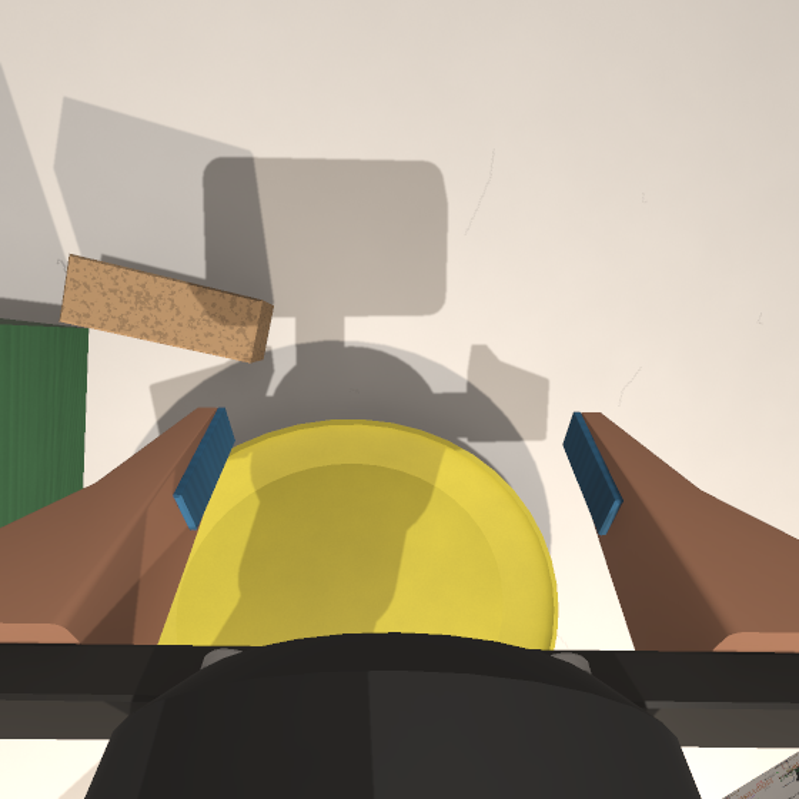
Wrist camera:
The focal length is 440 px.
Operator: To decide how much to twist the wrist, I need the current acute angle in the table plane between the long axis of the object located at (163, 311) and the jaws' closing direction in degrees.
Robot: 12
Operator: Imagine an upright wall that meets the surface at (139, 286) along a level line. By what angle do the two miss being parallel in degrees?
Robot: 90
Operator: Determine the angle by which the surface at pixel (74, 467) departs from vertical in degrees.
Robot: 0
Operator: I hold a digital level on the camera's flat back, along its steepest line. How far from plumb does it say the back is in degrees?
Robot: 79
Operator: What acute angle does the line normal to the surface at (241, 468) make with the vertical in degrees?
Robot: 28
